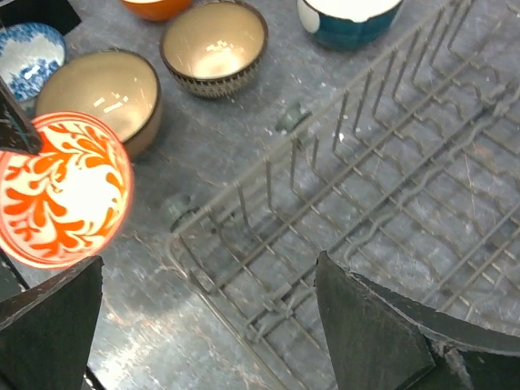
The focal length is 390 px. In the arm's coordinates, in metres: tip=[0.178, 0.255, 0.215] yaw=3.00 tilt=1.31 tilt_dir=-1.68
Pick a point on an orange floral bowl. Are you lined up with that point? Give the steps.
Orange floral bowl: at (57, 193)
Where the gripper would land if lowered vertically: (246, 337)
Error right in the picture ~ -0.144 m
Error up in the picture ~ 0.106 m
Picture right, in the arm's axes = (cos(yaw), sin(yaw)) = (cos(3.00), sin(3.00)) = (-0.990, 0.141)
Picture up, in the arm's axes = (-sin(yaw), cos(yaw)) = (-0.141, -0.990)
Move = error right * picture right + error up * picture up = -0.144 * (-0.990, 0.141) + 0.106 * (-0.141, -0.990) = (0.128, -0.125) m
New position = tip + move = (0.178, 0.255) + (0.128, -0.125) = (0.306, 0.130) m
Distance to move = sqrt(0.128**2 + (-0.125)**2) = 0.179 m
Lined up (within 0.02 m)? 0.179 >= 0.02, so no
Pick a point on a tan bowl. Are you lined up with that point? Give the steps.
Tan bowl: at (105, 86)
Where the gripper would land if lowered vertically: (246, 337)
Error right in the picture ~ -0.140 m
Error up in the picture ~ 0.262 m
Picture right, in the arm's axes = (cos(yaw), sin(yaw)) = (cos(3.00), sin(3.00)) = (-0.990, 0.141)
Picture up, in the arm's axes = (-sin(yaw), cos(yaw)) = (-0.141, -0.990)
Move = error right * picture right + error up * picture up = -0.140 * (-0.990, 0.141) + 0.262 * (-0.141, -0.990) = (0.102, -0.279) m
New position = tip + move = (0.178, 0.255) + (0.102, -0.279) = (0.280, -0.024) m
Distance to move = sqrt(0.102**2 + (-0.279)**2) = 0.297 m
Lined up (within 0.02 m)? 0.297 >= 0.02, so no
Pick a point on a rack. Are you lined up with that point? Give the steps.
Rack: at (430, 181)
Where the gripper would land if lowered vertically: (246, 337)
Error right in the picture ~ 0.180 m
Error up in the picture ~ 0.137 m
Picture right, in the arm's axes = (cos(yaw), sin(yaw)) = (cos(3.00), sin(3.00)) = (-0.990, 0.141)
Picture up, in the arm's axes = (-sin(yaw), cos(yaw)) = (-0.141, -0.990)
Move = error right * picture right + error up * picture up = 0.180 * (-0.990, 0.141) + 0.137 * (-0.141, -0.990) = (-0.198, -0.110) m
New position = tip + move = (0.178, 0.255) + (-0.198, -0.110) = (-0.020, 0.145) m
Distance to move = sqrt((-0.198)**2 + (-0.110)**2) = 0.227 m
Lined up (within 0.02 m)? 0.227 >= 0.02, so no
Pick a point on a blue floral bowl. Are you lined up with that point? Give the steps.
Blue floral bowl: at (346, 23)
Where the gripper would land if lowered vertically: (246, 337)
Error right in the picture ~ 0.115 m
Error up in the picture ~ 0.286 m
Picture right, in the arm's axes = (cos(yaw), sin(yaw)) = (cos(3.00), sin(3.00)) = (-0.990, 0.141)
Picture up, in the arm's axes = (-sin(yaw), cos(yaw)) = (-0.141, -0.990)
Move = error right * picture right + error up * picture up = 0.115 * (-0.990, 0.141) + 0.286 * (-0.141, -0.990) = (-0.154, -0.267) m
New position = tip + move = (0.178, 0.255) + (-0.154, -0.267) = (0.024, -0.012) m
Distance to move = sqrt((-0.154)**2 + (-0.267)**2) = 0.308 m
Lined up (within 0.02 m)? 0.308 >= 0.02, so no
